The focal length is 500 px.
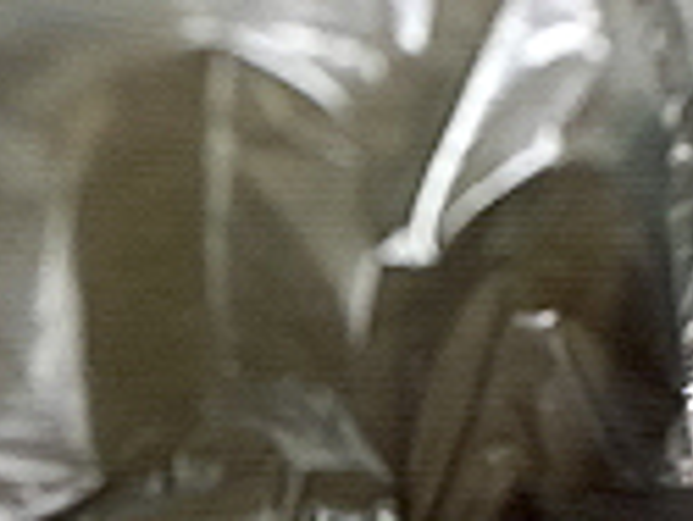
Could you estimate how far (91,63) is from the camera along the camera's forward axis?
109mm

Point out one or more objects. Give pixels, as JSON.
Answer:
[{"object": "trash bag", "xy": [302, 263]}]

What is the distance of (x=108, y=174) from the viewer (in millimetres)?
110

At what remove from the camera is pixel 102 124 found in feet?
0.360

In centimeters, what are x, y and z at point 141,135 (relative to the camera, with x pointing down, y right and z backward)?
(-2.7, -4.5, -11.2)

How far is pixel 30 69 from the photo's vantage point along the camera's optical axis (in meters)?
0.107

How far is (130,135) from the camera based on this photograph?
4.38 inches

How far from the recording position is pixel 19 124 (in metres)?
0.107

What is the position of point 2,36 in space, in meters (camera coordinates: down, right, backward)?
(-0.045, -0.069, -0.103)

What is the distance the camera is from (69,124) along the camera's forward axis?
4.27 inches

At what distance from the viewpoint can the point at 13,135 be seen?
0.107m
